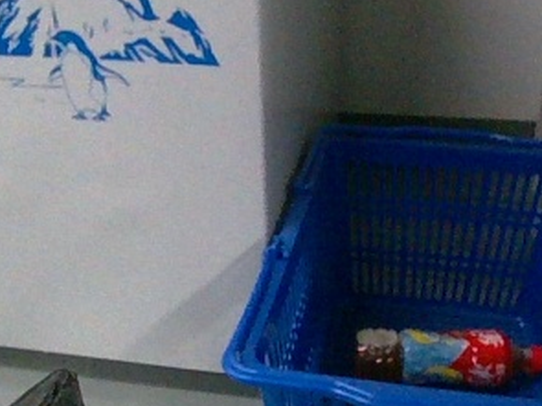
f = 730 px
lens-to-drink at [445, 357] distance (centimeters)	82.4
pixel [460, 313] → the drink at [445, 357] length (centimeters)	13.6
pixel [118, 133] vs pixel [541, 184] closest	pixel [118, 133]
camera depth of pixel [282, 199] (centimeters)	77.0
